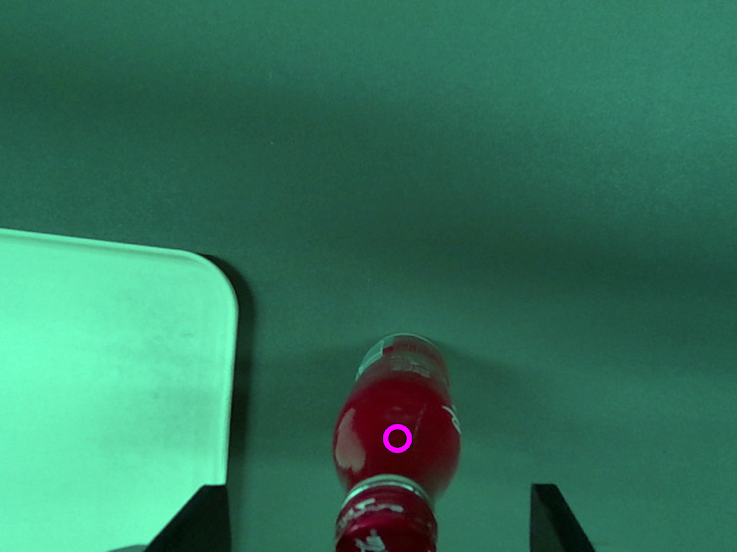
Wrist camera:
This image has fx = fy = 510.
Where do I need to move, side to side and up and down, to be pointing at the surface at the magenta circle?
Right: 0.7 centimetres and up: 1.1 centimetres
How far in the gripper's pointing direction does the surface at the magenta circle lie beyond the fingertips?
1.7 centimetres
